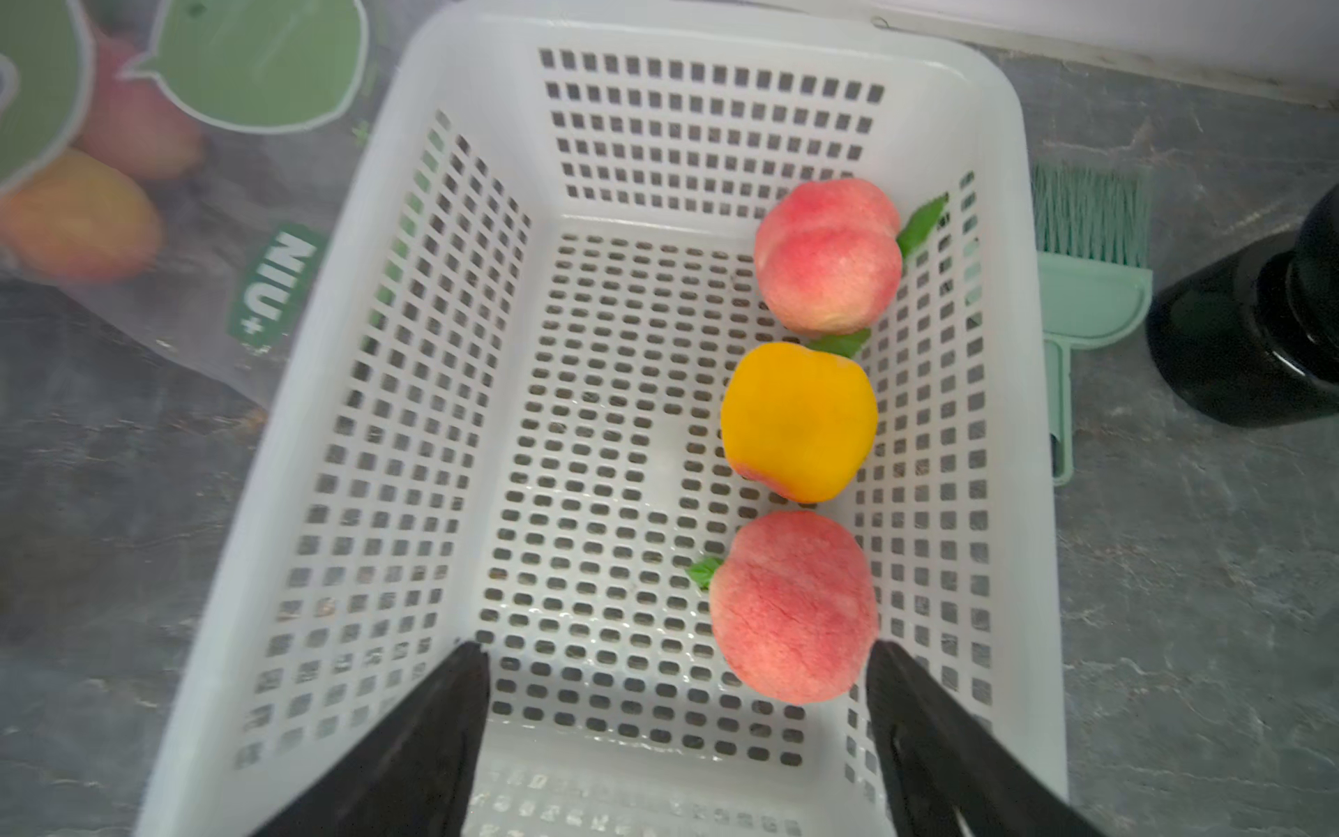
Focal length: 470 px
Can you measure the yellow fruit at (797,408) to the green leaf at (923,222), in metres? 0.107 m.
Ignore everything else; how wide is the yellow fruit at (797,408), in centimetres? 6.7 cm.
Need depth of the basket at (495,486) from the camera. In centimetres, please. 26.2 cm.
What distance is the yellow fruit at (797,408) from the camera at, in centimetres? 20.3 cm.
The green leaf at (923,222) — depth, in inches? 8.8 in.
